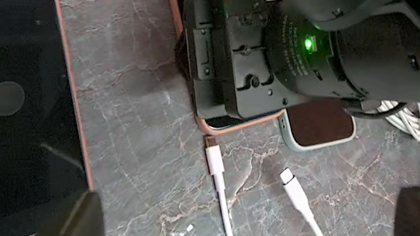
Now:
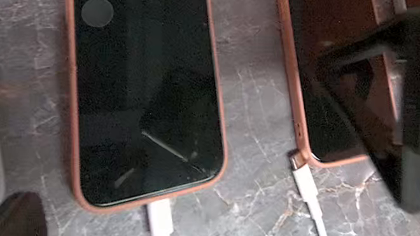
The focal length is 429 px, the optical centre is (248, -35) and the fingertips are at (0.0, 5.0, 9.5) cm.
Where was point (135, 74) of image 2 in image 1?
out of view
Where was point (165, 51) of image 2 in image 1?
[23, 109]
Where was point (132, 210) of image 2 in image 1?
out of view
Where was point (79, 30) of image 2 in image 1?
out of view
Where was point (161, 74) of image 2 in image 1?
[20, 130]
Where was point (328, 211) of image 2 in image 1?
[202, 226]
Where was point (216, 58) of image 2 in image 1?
[78, 106]
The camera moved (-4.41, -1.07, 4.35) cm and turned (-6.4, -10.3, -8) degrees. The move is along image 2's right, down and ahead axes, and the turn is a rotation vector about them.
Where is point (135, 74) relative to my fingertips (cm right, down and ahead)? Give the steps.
In image 1: out of view, so can't triangulate
Depth ≈ 21.3 cm
Right of the camera ≈ -5.6 cm
Down from the camera ≈ 5.0 cm
From the fingertips = (right, down, depth) - fingertips = (-5.6, 5.0, 21.3) - (0.0, 5.0, 9.5) = (-5.6, 0.0, 11.8) cm
Between the fingers? no
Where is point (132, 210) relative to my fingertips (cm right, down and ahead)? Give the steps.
In image 1: out of view, so can't triangulate
Depth ≈ 20.0 cm
Right of the camera ≈ -5.4 cm
Down from the camera ≈ 10.7 cm
From the fingertips = (right, down, depth) - fingertips = (-5.4, 10.7, 20.0) - (0.0, 5.0, 9.5) = (-5.4, 5.7, 10.5) cm
Between the fingers? no
